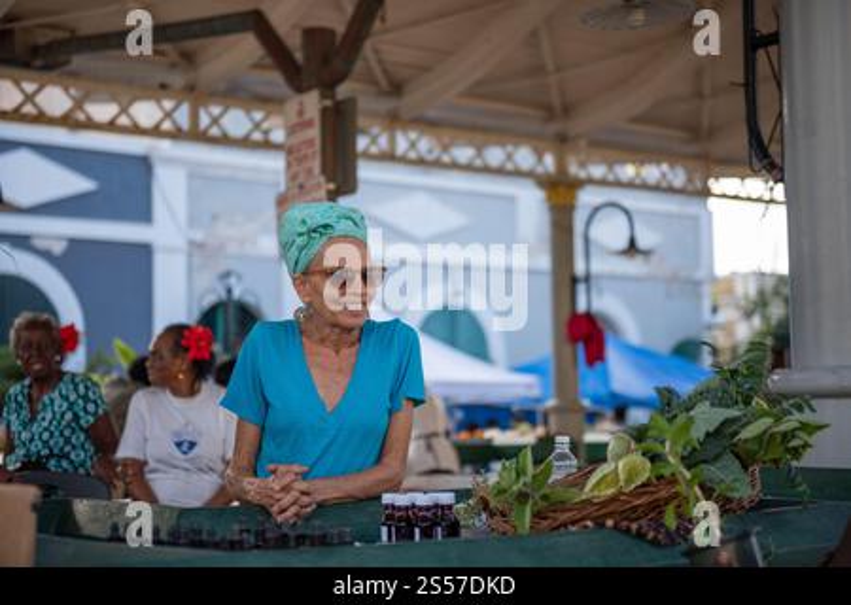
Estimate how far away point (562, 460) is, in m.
3.891
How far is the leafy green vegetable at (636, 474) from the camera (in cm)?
300.6
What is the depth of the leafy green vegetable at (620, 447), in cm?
311.1
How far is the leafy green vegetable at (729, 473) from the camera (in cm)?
312.5
